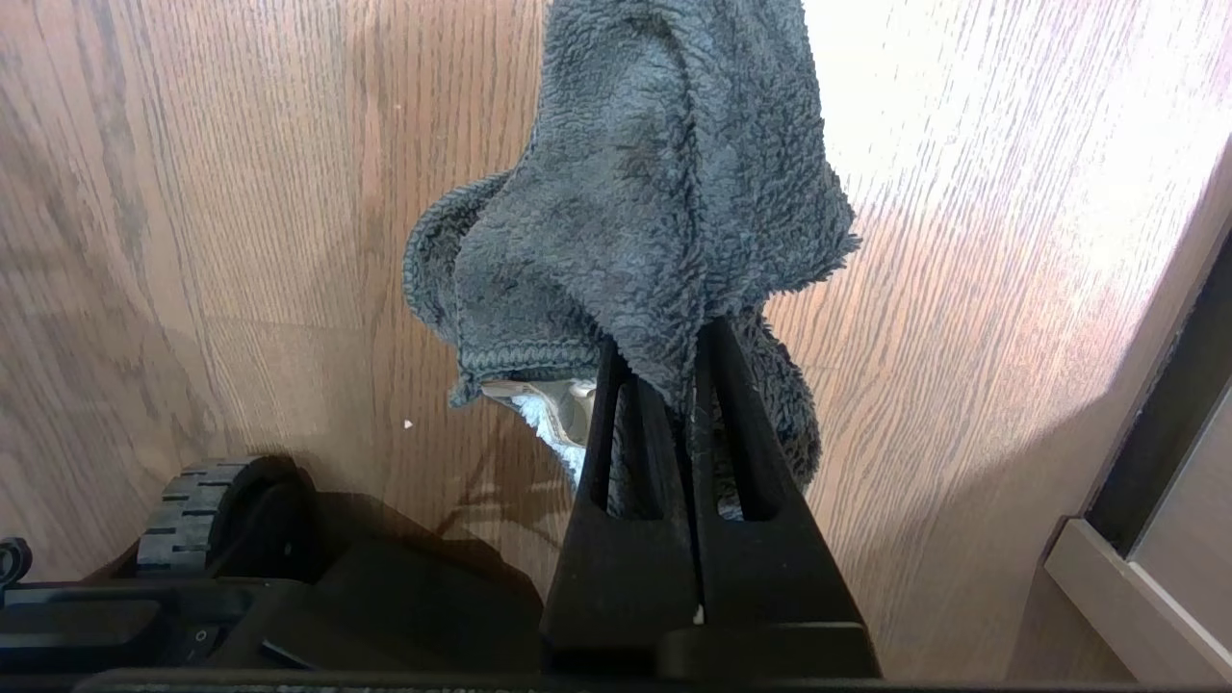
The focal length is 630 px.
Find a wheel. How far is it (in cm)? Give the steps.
Position in the image: (207, 494)
Endpoints: (172, 479), (232, 533)
Apparent span = √((232 - 172)² + (533 - 479)²) = 81 px
Real span ≈ 6.3 cm
Depth = focal length × real span / apparent span = 630 × 6.3 / 81 = 49.0 cm
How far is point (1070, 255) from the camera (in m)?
0.437
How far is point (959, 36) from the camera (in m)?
0.385
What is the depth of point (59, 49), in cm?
41.9
